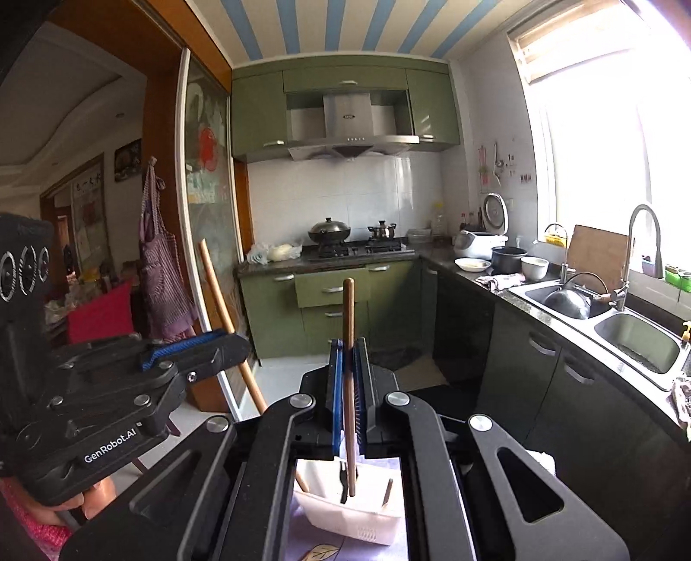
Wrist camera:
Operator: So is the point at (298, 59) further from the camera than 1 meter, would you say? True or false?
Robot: True.
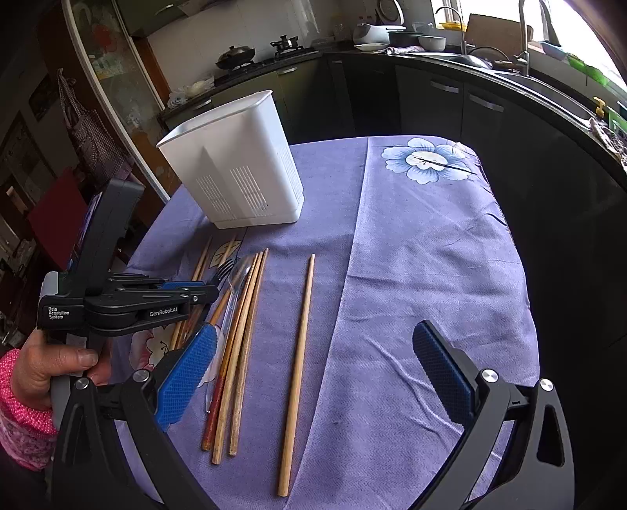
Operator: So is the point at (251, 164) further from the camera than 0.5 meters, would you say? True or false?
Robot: False.
